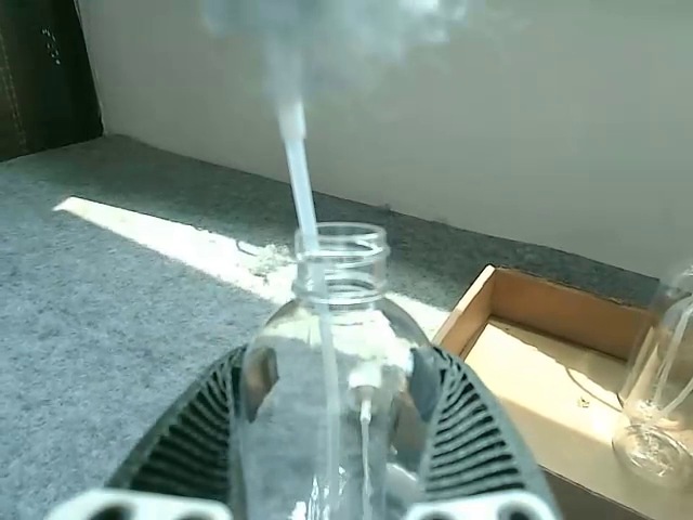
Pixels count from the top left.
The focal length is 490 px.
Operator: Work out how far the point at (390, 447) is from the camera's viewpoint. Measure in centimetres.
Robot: Around 10.2 centimetres.
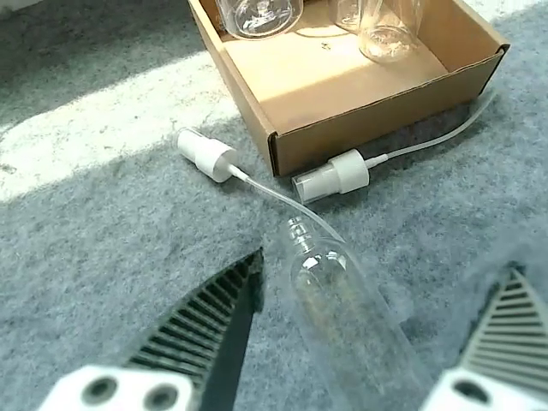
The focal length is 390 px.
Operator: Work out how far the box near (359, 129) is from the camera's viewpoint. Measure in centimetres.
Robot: Around 23.2 centimetres.
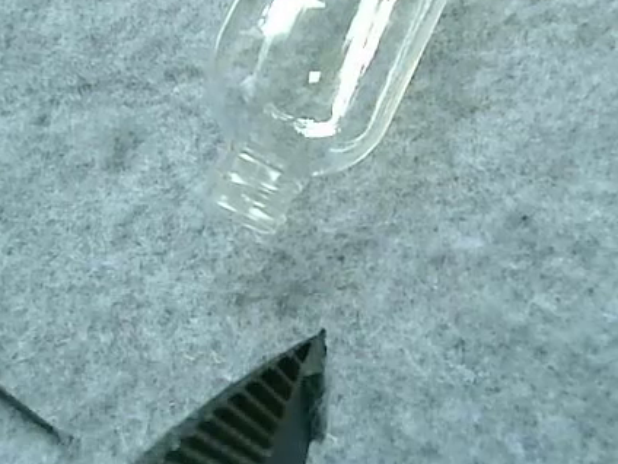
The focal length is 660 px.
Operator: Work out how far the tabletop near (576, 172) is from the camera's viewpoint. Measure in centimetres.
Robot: Around 14.1 centimetres.
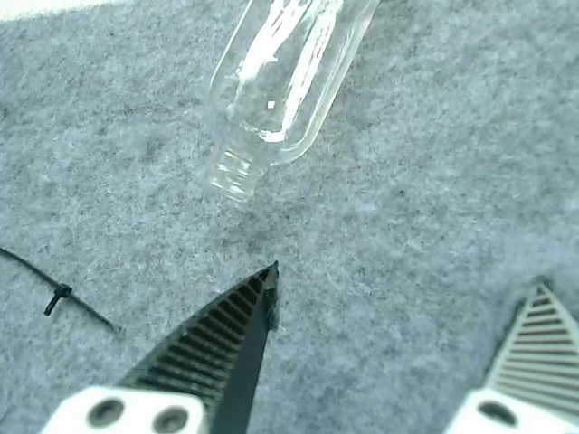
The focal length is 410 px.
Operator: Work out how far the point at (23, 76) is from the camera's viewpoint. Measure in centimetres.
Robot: Around 22.3 centimetres.
